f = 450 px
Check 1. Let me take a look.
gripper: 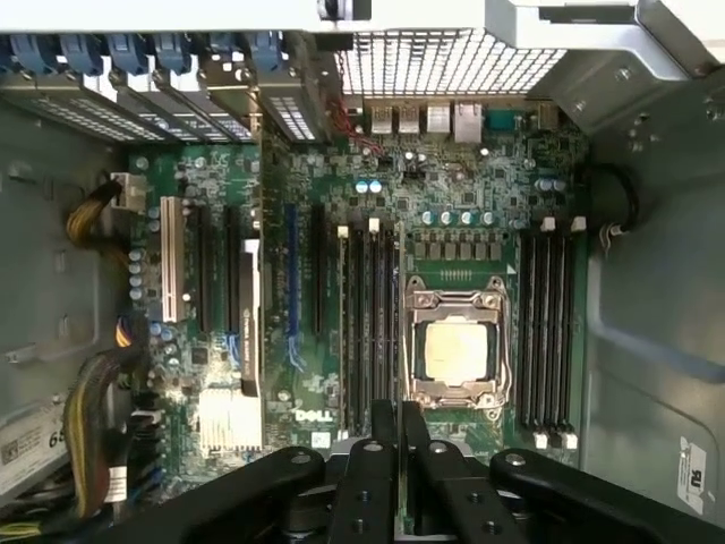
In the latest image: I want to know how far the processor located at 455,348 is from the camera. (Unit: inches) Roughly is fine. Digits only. 12
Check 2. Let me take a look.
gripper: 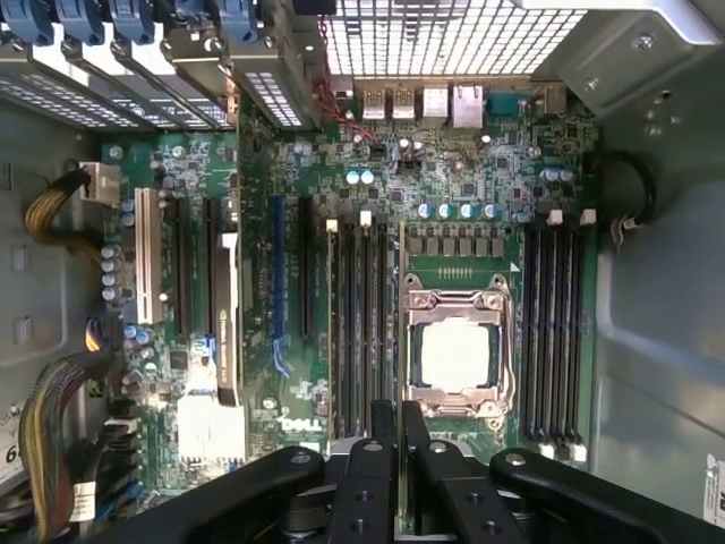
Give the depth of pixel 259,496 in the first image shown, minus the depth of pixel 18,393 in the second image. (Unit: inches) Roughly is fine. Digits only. -6
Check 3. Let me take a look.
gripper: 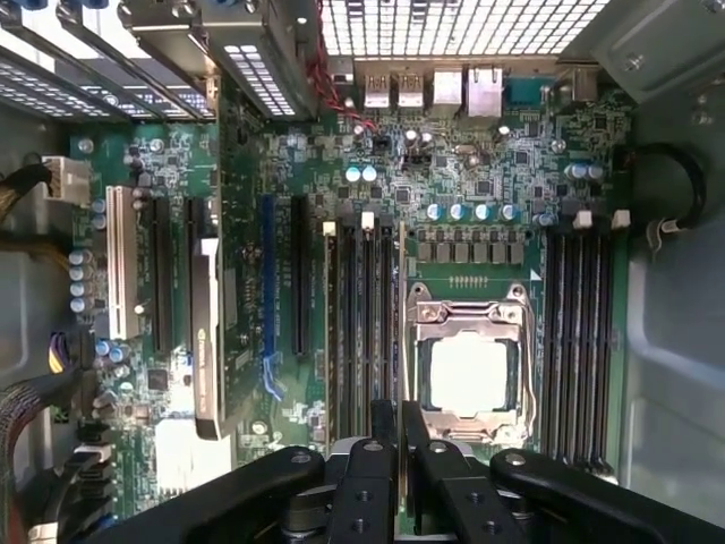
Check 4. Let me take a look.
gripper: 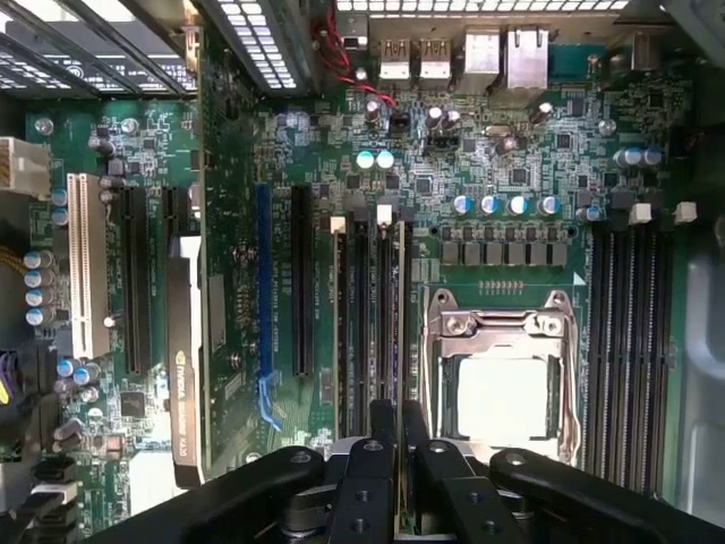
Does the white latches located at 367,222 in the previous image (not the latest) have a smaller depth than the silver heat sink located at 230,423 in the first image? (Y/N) Y
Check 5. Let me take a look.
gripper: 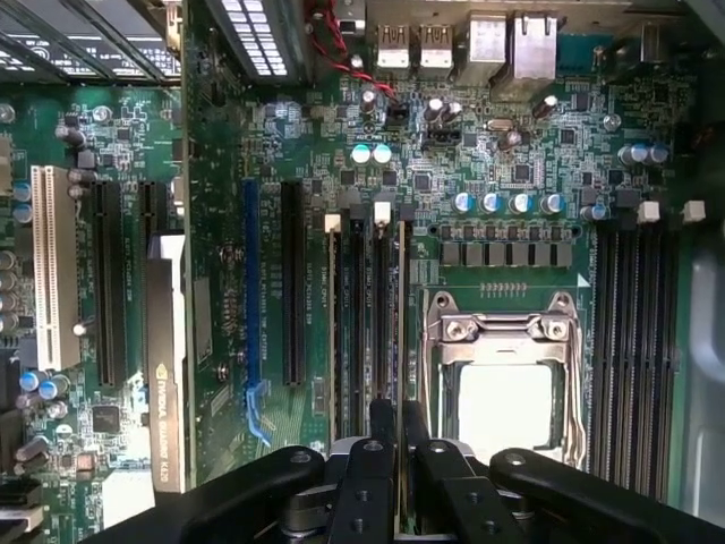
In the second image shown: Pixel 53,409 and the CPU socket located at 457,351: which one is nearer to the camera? pixel 53,409
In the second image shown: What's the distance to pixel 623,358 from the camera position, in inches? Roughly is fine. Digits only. 10
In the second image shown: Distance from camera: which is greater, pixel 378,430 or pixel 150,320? pixel 150,320
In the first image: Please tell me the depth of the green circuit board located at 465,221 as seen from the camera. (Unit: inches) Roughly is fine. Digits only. 12
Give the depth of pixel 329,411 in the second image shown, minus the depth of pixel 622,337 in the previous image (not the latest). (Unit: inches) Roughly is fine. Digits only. 3
